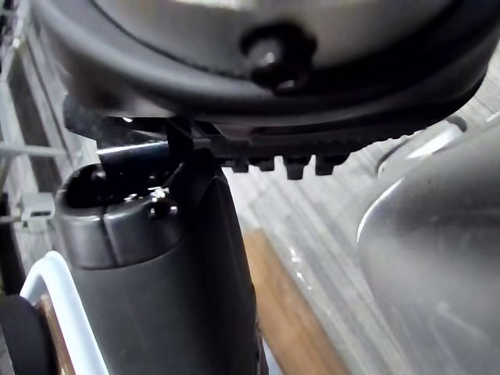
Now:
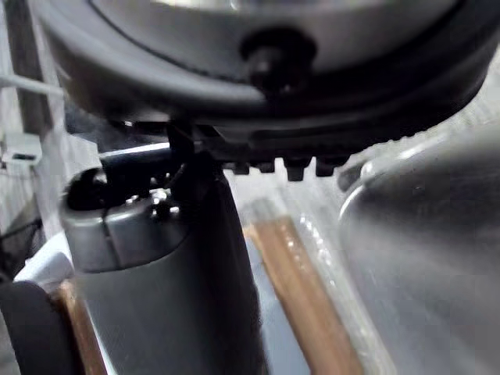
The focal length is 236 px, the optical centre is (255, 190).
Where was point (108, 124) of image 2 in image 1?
on the gripper
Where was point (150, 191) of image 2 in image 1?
on the gripper
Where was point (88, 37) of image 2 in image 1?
on the gripper
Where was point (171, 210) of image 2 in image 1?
on the gripper
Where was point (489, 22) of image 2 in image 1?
on the gripper
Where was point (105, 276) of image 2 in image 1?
on the gripper
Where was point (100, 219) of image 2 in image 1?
on the gripper
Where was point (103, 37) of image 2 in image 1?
on the gripper
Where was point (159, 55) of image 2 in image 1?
on the gripper
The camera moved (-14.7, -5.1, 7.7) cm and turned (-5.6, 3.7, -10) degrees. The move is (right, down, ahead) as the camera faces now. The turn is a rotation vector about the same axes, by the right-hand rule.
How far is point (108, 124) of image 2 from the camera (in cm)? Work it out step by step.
Match in image 1: it moves with the camera, so can't triangulate
Estimated depth ≈ 6.2 cm
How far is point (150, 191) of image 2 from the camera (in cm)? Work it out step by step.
Match in image 1: it moves with the camera, so can't triangulate
Estimated depth ≈ 5.4 cm
